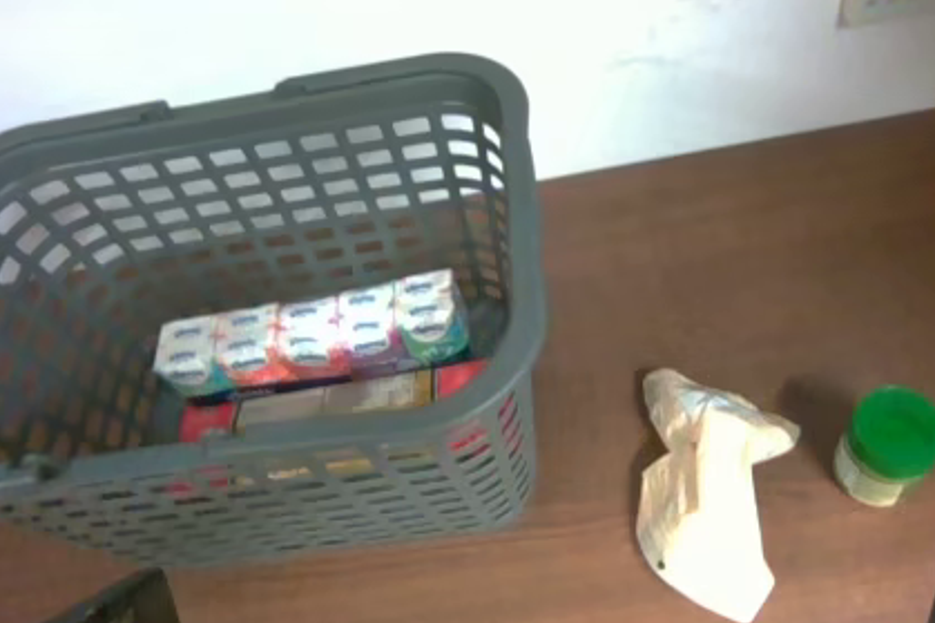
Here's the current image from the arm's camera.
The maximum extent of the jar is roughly 94 mm.
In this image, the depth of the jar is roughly 522 mm.
